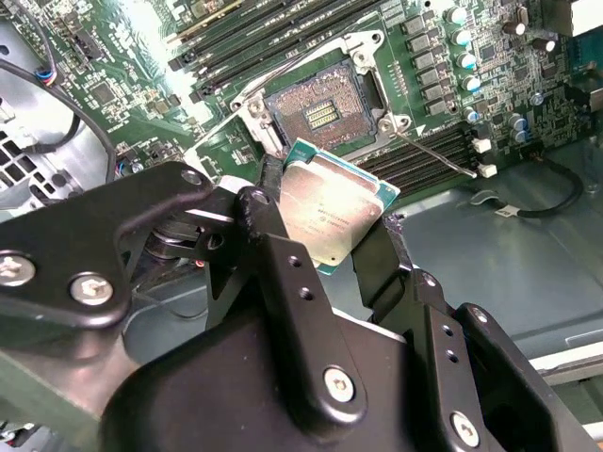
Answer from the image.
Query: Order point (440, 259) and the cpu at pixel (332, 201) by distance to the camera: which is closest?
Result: the cpu at pixel (332, 201)
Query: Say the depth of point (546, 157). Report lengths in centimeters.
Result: 25.1 centimeters
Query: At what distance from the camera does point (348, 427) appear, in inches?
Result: 2.4 inches
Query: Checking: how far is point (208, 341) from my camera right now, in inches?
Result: 2.7 inches
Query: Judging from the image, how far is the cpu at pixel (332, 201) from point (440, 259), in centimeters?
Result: 12.3 centimeters
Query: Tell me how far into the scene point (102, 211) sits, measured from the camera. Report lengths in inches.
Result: 3.1 inches
